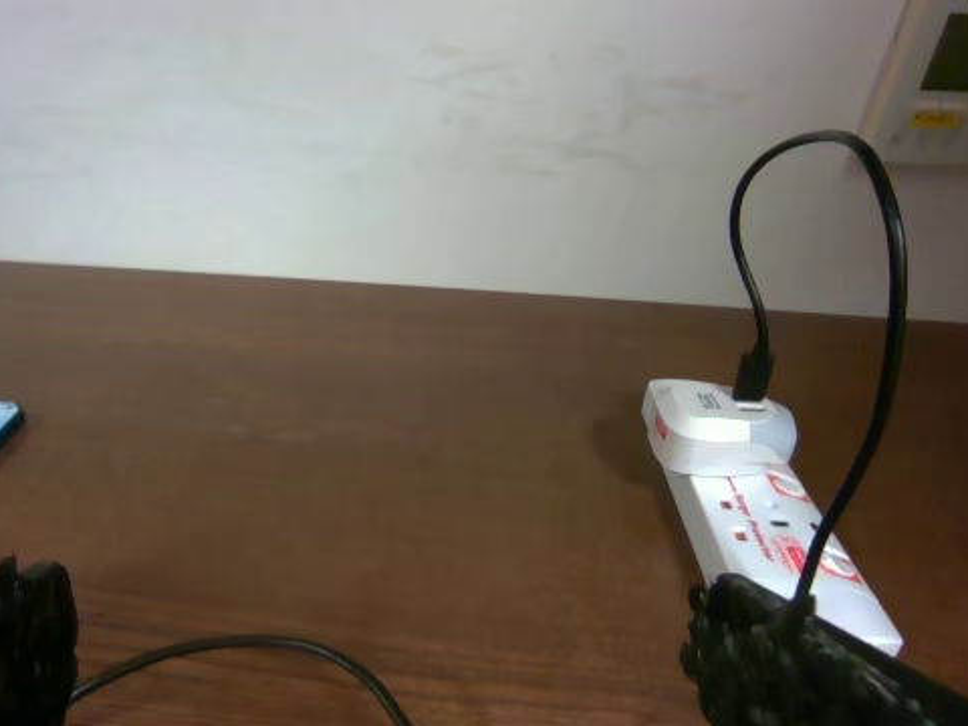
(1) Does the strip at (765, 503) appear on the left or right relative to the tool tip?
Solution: right
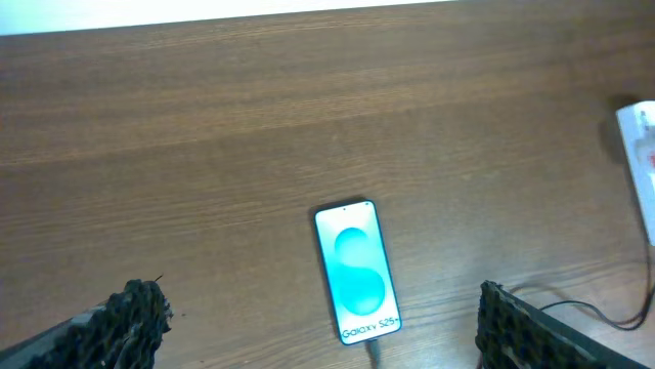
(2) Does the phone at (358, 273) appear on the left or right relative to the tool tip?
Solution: right
